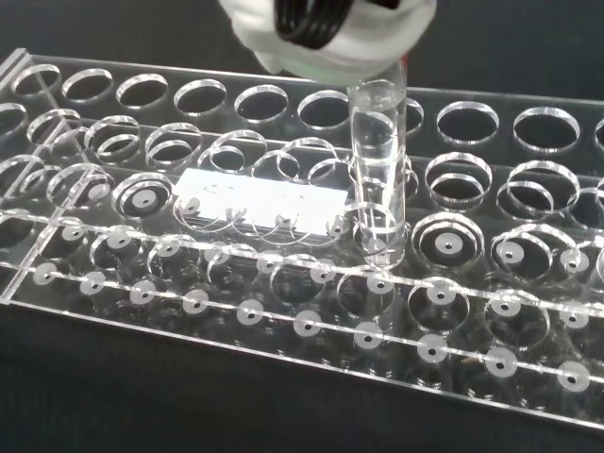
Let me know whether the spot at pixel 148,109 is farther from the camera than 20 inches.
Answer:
no
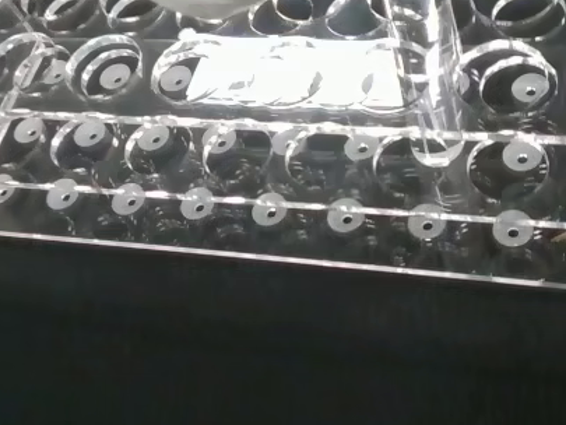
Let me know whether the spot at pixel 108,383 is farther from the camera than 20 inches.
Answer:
no
